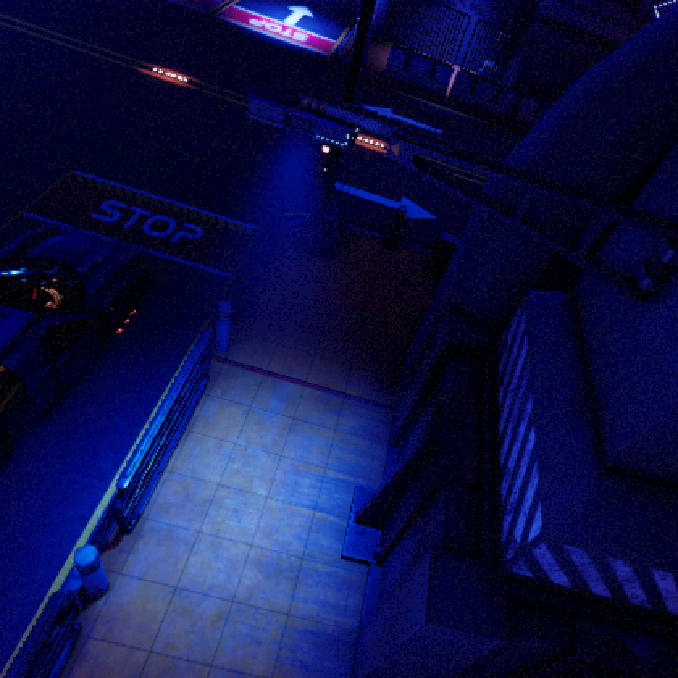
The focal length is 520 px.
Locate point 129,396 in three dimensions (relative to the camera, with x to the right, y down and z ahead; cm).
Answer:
(-323, 90, 848)

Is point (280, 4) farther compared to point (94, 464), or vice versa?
point (280, 4)

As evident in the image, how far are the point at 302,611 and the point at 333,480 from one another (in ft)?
6.11

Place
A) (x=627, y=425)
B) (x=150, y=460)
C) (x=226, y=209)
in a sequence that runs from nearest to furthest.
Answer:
(x=627, y=425), (x=150, y=460), (x=226, y=209)

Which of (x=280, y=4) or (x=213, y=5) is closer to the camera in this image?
(x=213, y=5)

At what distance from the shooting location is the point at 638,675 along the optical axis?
14.2 ft

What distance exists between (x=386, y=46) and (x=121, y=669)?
76.2 ft

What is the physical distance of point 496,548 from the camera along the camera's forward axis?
469 cm

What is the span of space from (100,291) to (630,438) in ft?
24.6

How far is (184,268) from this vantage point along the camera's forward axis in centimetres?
1063

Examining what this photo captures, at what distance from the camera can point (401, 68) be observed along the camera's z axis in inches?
763

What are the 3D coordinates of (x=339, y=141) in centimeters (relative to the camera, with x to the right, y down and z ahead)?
(2, -132, 345)

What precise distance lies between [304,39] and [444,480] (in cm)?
2057

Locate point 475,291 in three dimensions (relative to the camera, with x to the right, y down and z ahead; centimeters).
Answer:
(180, -62, 659)

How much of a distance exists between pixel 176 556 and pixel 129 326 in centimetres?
422

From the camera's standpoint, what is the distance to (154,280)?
10.3m

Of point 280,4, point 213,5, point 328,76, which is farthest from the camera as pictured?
point 280,4

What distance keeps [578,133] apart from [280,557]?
248 inches

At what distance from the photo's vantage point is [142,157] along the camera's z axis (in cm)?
1289

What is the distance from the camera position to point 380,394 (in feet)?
30.2

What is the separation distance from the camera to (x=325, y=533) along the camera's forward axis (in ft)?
24.2

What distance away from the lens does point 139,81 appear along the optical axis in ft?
50.4

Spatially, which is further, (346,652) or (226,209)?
(226,209)
